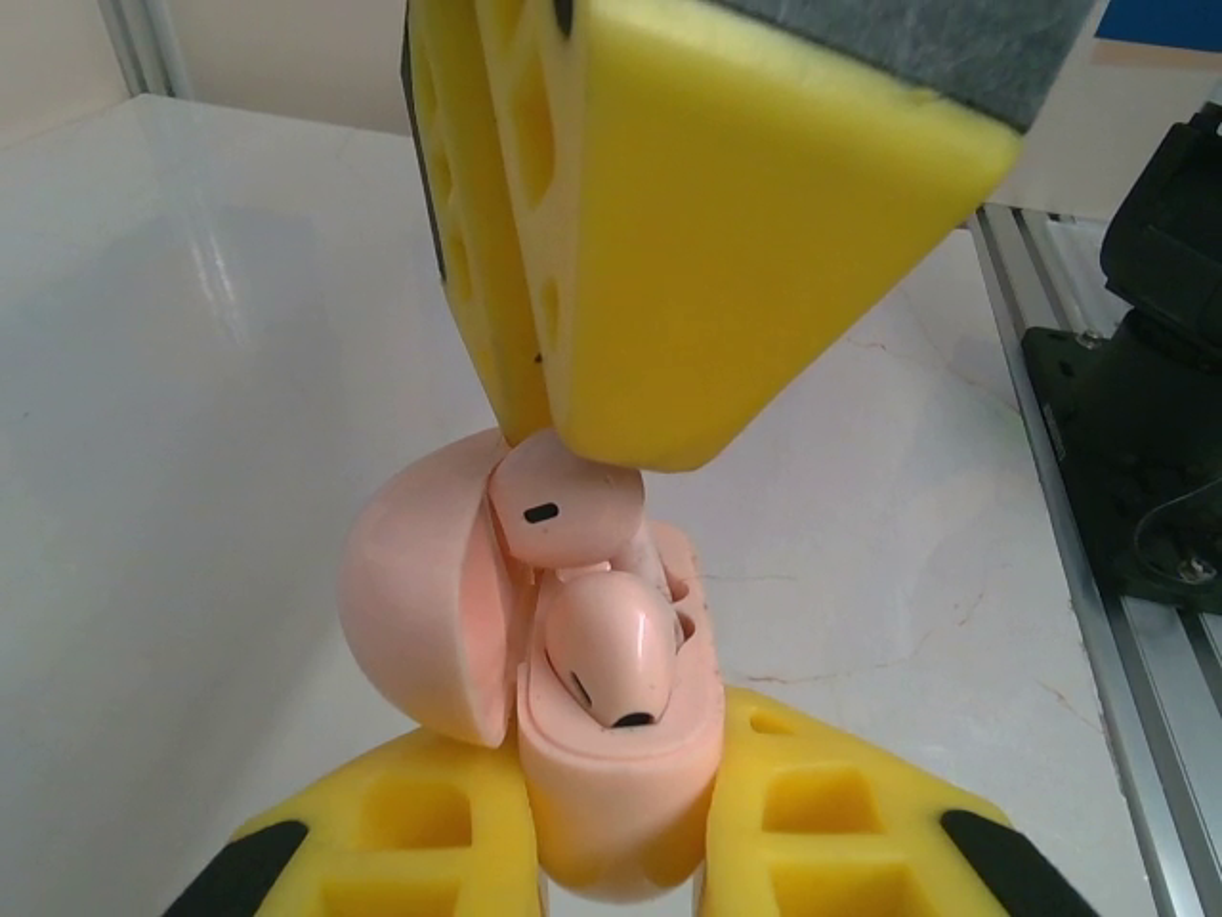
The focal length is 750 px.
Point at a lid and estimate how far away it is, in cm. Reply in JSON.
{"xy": [430, 602], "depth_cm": 6.5}
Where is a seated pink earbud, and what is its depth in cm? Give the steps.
Pixel: (611, 660)
Endpoints: (599, 566), (627, 724)
Size in pixels = sqrt((627 - 599)^2 + (724 - 566)^2) = 160 px
True size ≈ 1.5 cm
Distance from the camera = focal length * true size / size in pixels = 750 * 1.5 / 160 = 7.0 cm
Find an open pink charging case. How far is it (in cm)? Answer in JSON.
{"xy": [611, 812], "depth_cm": 6.5}
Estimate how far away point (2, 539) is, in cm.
28.3
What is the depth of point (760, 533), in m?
0.32
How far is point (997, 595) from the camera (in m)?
0.30
